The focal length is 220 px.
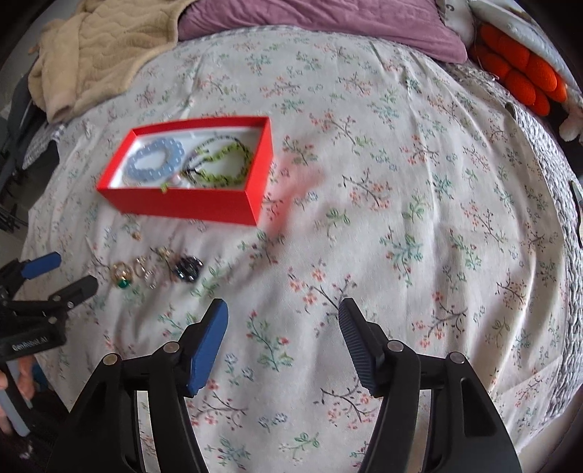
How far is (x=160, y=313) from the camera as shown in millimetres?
179

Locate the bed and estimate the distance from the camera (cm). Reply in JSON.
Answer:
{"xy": [420, 189], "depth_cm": 20.8}

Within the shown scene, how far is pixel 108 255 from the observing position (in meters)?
0.20

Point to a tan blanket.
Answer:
(106, 50)

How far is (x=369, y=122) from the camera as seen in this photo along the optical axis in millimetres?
240

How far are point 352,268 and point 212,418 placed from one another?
0.590 ft

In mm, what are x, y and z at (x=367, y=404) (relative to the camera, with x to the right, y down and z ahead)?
(66, 129, 140)

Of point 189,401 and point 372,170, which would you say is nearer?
point 189,401

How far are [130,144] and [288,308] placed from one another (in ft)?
0.86

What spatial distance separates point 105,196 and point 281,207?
0.20 meters

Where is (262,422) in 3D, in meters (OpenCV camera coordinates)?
(-0.019, 0.144, 0.140)

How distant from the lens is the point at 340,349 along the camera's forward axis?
162mm

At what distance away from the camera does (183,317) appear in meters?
0.18

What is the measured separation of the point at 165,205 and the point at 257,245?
3.86 inches

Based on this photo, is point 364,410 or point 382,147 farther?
point 382,147

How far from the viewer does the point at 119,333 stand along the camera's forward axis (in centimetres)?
17.3

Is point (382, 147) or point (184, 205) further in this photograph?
point (382, 147)

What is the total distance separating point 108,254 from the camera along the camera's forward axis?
7.99 inches

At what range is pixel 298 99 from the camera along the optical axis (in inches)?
10.33
